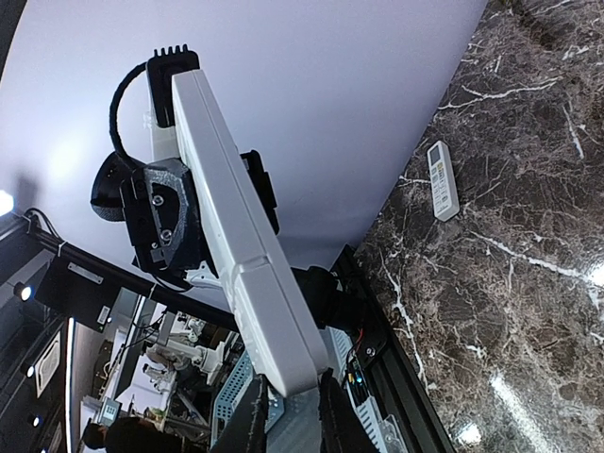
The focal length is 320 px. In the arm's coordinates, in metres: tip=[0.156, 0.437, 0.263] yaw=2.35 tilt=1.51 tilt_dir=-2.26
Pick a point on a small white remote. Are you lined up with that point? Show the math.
Small white remote: at (445, 200)
Spot straight below the gripper: (573, 419)
Gap right in the image ≈ 0.013 m (as if seen from straight overhead; perspective puts the point's pixel left of the landing spot)
Gap up in the image ≈ 0.326 m
Image right, in the arm's axes = (cos(yaw), sin(yaw)) = (cos(2.35), sin(2.35)) = (-0.703, 0.711)
Image up, in the arm's axes = (-sin(yaw), cos(yaw)) = (-0.711, -0.703)
Move = gap right × image right + gap up × image up = 0.013 × (-0.703, 0.711) + 0.326 × (-0.711, -0.703) = (-0.241, -0.220) m
Target = tip + move = (0.156, 0.437) + (-0.241, -0.220) = (-0.085, 0.217) m
Length of the move = √((-0.241)² + (-0.220)²) = 0.326 m
Lined up (within 0.02 m)? 0.326 ≥ 0.02, so no
